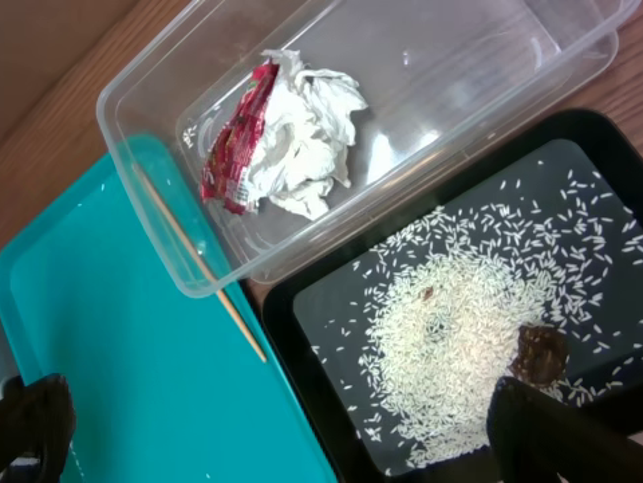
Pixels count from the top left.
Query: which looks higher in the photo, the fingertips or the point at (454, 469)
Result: The fingertips.
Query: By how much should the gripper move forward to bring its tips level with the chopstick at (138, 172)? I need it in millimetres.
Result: Roughly 251 mm.
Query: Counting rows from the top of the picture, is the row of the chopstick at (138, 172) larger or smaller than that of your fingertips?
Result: Smaller.
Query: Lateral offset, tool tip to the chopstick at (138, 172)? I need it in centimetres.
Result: Left: 10.9 cm.
